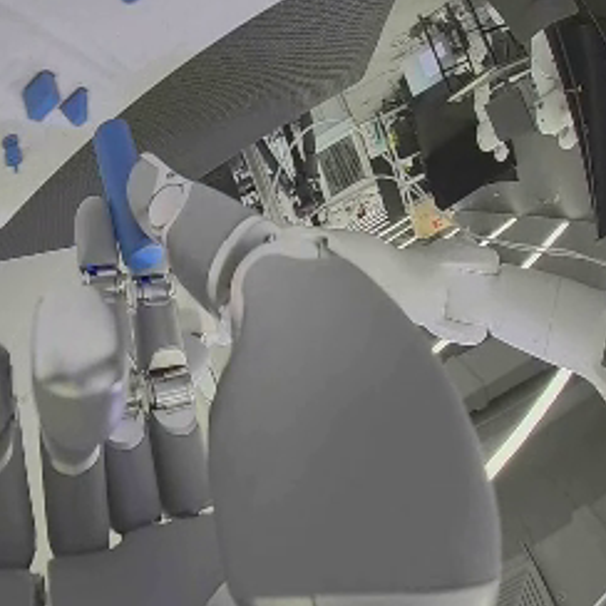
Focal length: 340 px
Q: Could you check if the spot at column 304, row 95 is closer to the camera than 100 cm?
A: yes
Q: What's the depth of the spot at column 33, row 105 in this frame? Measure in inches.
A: Its depth is about 5.9 in.
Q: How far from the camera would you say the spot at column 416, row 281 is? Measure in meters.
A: Depth: 0.429 m.
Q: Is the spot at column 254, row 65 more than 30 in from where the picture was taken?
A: no
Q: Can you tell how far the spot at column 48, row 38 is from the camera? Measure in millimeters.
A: 131 mm.
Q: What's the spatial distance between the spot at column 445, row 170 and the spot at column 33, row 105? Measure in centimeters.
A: Straight line: 334.5 cm.
